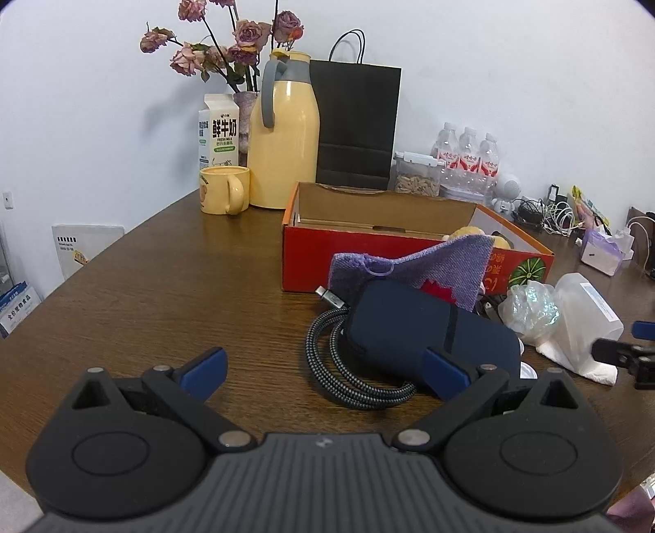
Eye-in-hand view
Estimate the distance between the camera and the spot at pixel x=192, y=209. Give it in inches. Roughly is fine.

22

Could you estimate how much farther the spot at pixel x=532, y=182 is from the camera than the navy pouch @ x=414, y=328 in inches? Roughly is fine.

22

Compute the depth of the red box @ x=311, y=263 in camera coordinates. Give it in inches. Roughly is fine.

12

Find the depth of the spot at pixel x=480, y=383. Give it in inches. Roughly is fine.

3

